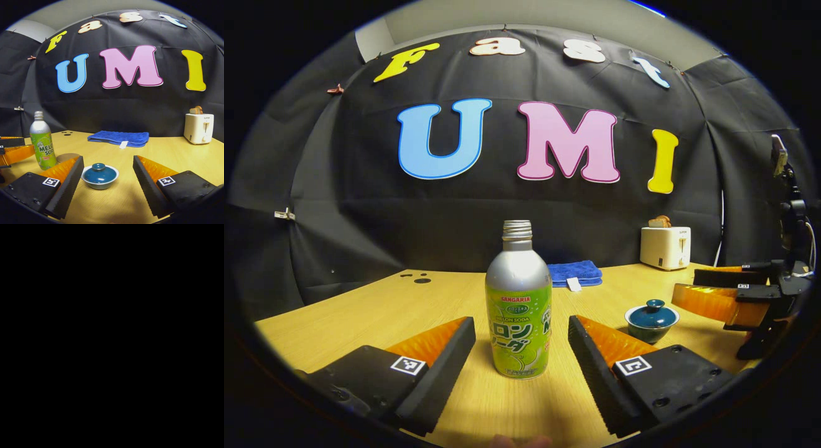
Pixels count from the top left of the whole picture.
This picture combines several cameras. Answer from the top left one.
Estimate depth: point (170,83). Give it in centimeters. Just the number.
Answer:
49.7
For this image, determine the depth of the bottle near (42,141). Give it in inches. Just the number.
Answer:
7.6
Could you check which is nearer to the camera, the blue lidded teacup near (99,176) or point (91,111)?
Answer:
blue lidded teacup near (99,176)
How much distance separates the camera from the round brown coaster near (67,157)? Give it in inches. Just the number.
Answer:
12.5
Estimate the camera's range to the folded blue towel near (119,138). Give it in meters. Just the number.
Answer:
0.575
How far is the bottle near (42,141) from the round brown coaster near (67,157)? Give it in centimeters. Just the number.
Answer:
16.9
